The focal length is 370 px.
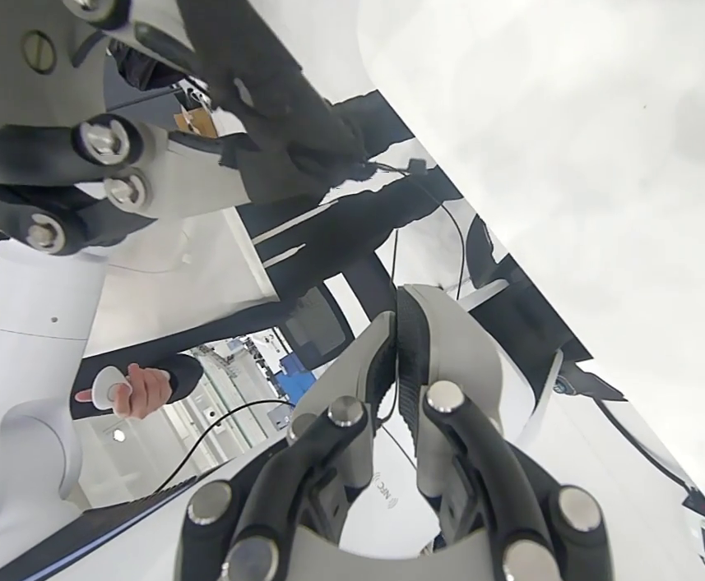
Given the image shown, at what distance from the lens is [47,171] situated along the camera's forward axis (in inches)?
3.54

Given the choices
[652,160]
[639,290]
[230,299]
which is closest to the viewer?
[652,160]

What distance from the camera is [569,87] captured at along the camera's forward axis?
0.859ft

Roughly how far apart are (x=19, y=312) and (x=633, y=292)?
22.40 inches

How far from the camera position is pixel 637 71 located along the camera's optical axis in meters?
0.220

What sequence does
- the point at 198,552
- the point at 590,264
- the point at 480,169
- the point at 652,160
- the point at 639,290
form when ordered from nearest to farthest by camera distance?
the point at 198,552
the point at 652,160
the point at 639,290
the point at 590,264
the point at 480,169

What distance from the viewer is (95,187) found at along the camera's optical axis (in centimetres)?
9.6

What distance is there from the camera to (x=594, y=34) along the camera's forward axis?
0.233m

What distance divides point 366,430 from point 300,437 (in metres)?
0.015

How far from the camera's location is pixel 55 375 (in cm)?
42.1

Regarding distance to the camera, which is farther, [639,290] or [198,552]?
[639,290]

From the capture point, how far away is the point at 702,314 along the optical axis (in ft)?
0.805

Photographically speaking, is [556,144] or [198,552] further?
[556,144]

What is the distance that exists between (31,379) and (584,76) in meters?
0.559

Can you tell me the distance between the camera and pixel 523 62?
0.939 ft

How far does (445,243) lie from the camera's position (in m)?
1.663

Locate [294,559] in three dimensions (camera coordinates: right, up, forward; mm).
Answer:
(-9, -45, 60)

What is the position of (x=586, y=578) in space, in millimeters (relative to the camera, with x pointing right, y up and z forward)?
(39, -49, 55)

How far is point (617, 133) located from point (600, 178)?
0.114 ft

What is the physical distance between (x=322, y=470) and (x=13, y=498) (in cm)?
44.6

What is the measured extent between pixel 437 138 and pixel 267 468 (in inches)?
16.32

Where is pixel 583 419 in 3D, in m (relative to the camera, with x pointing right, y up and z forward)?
(0.987, -0.551, 1.417)

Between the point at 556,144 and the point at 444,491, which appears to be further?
the point at 556,144
